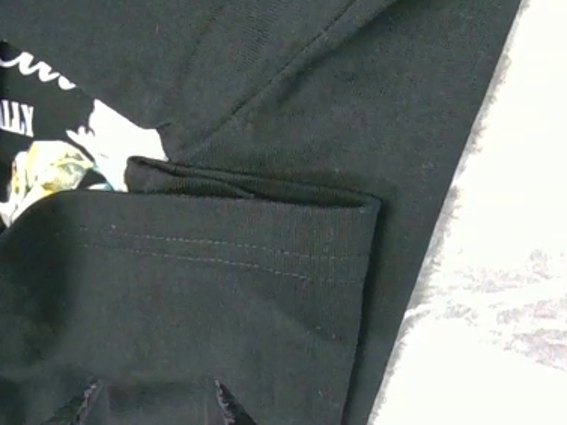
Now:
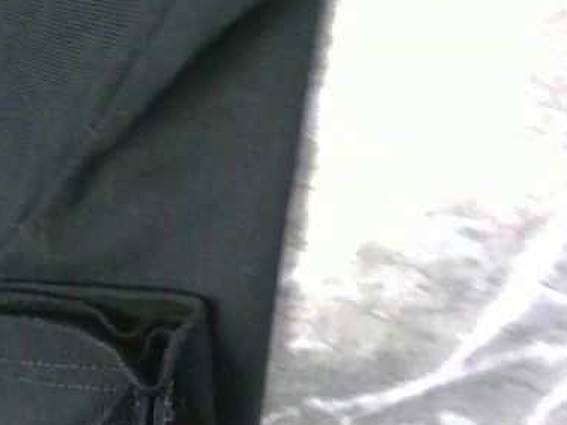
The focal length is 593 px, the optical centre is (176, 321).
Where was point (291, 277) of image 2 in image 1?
[460, 180]
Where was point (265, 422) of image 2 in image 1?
[410, 313]
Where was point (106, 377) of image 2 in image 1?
[279, 257]
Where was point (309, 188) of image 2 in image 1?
[494, 99]
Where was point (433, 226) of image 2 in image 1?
out of view
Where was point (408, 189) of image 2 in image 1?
out of view
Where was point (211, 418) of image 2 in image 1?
[366, 301]
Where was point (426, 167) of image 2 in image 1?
out of view
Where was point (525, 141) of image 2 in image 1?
out of view
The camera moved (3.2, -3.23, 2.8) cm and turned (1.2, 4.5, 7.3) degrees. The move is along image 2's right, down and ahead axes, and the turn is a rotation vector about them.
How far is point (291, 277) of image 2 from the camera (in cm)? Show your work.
Match in image 1: (460, 180)
Lens distortion: small
With the camera's turn undone = (460, 180) rotated by (-1.2, -4.5, -7.3) degrees = (385, 167)
Disparity in y = 167 - 277 = -110 px
Pixels from centre = 167 - 321 = -154 px
Depth = (focal length · move down - pixels from centre · move ahead) / disparity = (593 · (-3.23) - (-154) · 2.8) / (-110) = (-1915.39 - (-431.2)) / (-110) = -1484.19 / (-110) = 13.5 cm
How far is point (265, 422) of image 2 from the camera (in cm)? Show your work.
Match in image 1: (410, 313)
Lens distortion: small
With the camera's turn undone = (410, 313) rotated by (-1.2, -4.5, -7.3) degrees = (356, 300)
Disparity in y = 300 - 422 = -122 px
Pixels from centre = 300 - 321 = -21 px
Depth = (focal length · move down - pixels from centre · move ahead) / disparity = (593 · (-3.23) - (-21) · 2.8) / (-122) = (-1915.39 - (-58.8)) / (-122) = -1856.59 / (-122) = 15.2 cm
